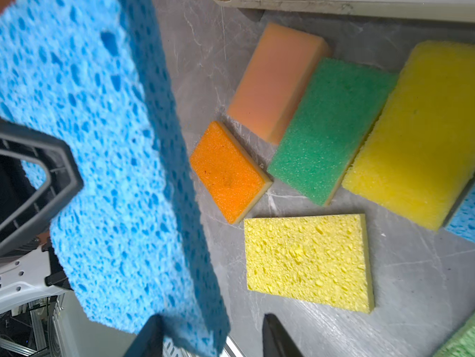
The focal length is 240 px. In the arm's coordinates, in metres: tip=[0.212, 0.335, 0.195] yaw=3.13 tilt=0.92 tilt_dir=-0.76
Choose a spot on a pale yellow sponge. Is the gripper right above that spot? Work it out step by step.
Pale yellow sponge: pixel (306, 254)
Going straight down, the gripper lands at: (208, 326)
Offset right in the picture ≈ -0.027 m, after correcting for the viewing angle (in raw pixels, the point is right of the landing spot)
Offset up in the picture ≈ 0.007 m
Picture right, in the arm's axes = (cos(yaw), sin(yaw)) = (cos(3.13), sin(3.13)) = (-1.000, 0.012)
Picture up, in the arm's axes = (-sin(yaw), cos(yaw)) = (-0.012, -1.000)
Move = offset right * picture right + offset up * picture up = -0.027 * (-1.000, 0.012) + 0.007 * (-0.012, -1.000) = (0.027, -0.007) m
Goal = tip + move = (0.212, 0.335) + (0.027, -0.007) = (0.239, 0.328) m
Length of the move = sqrt(0.027^2 + (-0.007)^2) = 0.028 m
Lined up (within 0.02 m)? 0.028 >= 0.02, so no
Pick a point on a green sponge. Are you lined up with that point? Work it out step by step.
Green sponge: pixel (348, 89)
Going straight down, the gripper lands at: (208, 326)
Offset right in the picture ≈ 0.019 m
Offset up in the picture ≈ 0.143 m
Picture right, in the arm's axes = (cos(yaw), sin(yaw)) = (cos(3.13), sin(3.13)) = (-1.000, 0.012)
Picture up, in the arm's axes = (-sin(yaw), cos(yaw)) = (-0.012, -1.000)
Move = offset right * picture right + offset up * picture up = 0.019 * (-1.000, 0.012) + 0.143 * (-0.012, -1.000) = (-0.021, -0.143) m
Goal = tip + move = (0.212, 0.335) + (-0.021, -0.143) = (0.191, 0.192) m
Length of the move = sqrt((-0.021)^2 + (-0.143)^2) = 0.145 m
Lined up (within 0.02 m)? 0.145 >= 0.02, so no
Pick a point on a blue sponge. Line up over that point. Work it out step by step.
Blue sponge: pixel (69, 57)
Going straight down, the gripper lands at: (208, 326)
Offset right in the picture ≈ -0.003 m
Offset up in the picture ≈ 0.082 m
Picture right, in the arm's axes = (cos(yaw), sin(yaw)) = (cos(3.13), sin(3.13)) = (-1.000, 0.012)
Picture up, in the arm's axes = (-sin(yaw), cos(yaw)) = (-0.012, -1.000)
Move = offset right * picture right + offset up * picture up = -0.003 * (-1.000, 0.012) + 0.082 * (-0.012, -1.000) = (0.002, -0.082) m
Goal = tip + move = (0.212, 0.335) + (0.002, -0.082) = (0.214, 0.253) m
Length of the move = sqrt(0.002^2 + (-0.082)^2) = 0.082 m
Lined up already (within 0.02 m)? 0.082 >= 0.02, so no
